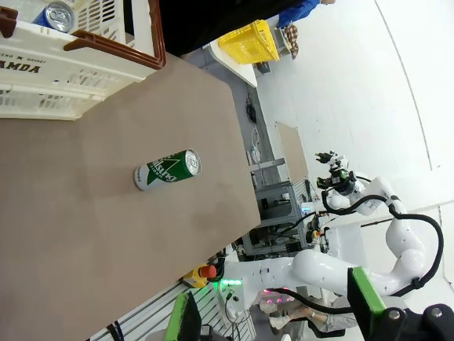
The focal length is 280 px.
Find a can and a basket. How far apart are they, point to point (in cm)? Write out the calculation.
Can: at (182, 165), depth: about 49.1 cm
Basket: at (249, 43), depth: about 114.3 cm
Offset in the image plane: about 62.6 cm
Depth offset = 114.3 - 49.1 = 65.2 cm
Distance = sqrt(offset in the image plane^2 + depth offset^2) = sqrt(62.6^2 + 65.2^2) = 90.4 cm
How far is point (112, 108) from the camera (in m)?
0.497
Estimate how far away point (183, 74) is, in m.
0.780
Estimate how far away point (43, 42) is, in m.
0.187
